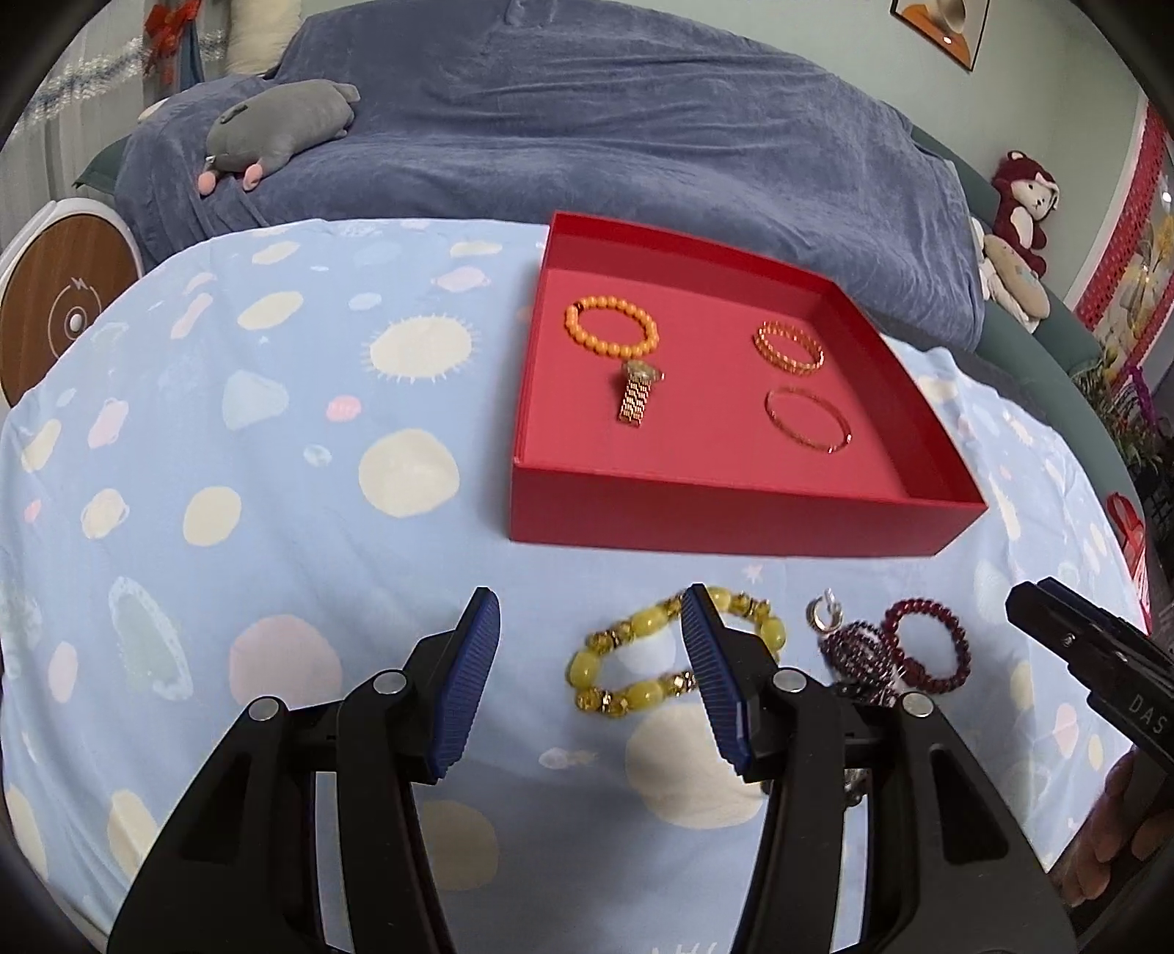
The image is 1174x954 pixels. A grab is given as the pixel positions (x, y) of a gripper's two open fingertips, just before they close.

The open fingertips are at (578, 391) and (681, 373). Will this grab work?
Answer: Yes

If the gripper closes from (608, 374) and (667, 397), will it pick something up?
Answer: Yes

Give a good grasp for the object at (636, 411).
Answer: [[599, 388], [679, 395]]

